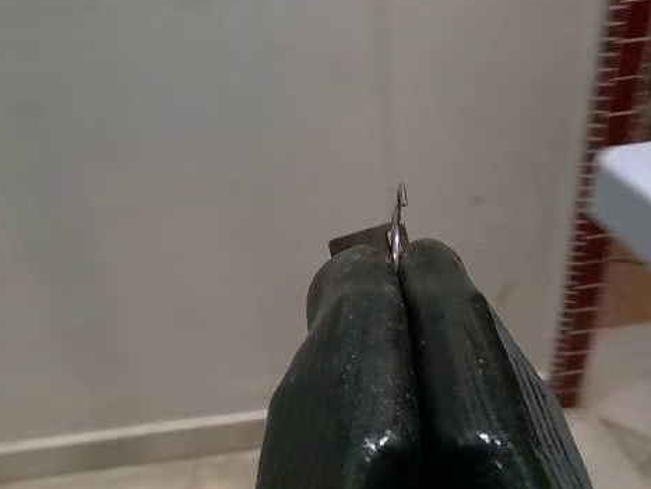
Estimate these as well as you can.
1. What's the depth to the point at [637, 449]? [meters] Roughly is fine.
0.99
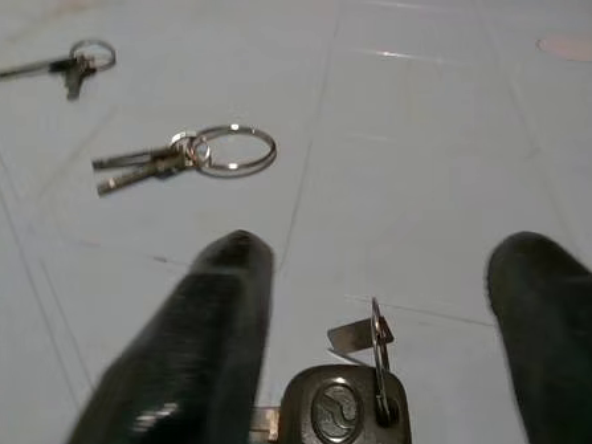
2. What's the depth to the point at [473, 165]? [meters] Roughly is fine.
0.25
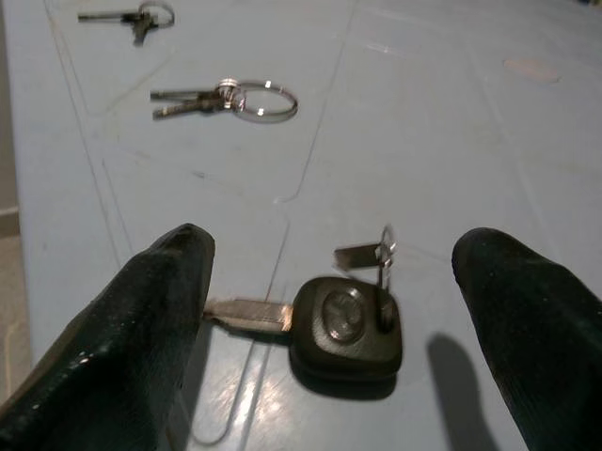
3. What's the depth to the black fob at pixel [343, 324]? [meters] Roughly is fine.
0.12
